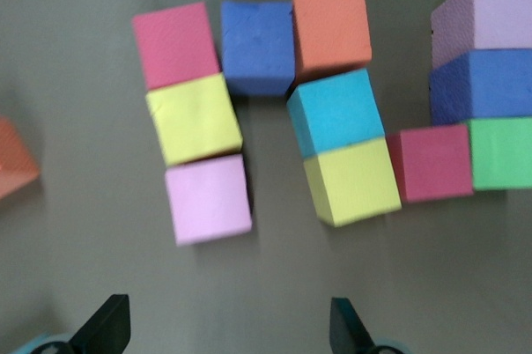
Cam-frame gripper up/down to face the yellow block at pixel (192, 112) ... Up
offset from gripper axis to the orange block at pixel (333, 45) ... 76 mm right and 167 mm up
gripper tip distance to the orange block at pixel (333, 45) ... 225 mm
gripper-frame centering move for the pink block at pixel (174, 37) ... 53 mm left and 172 mm up
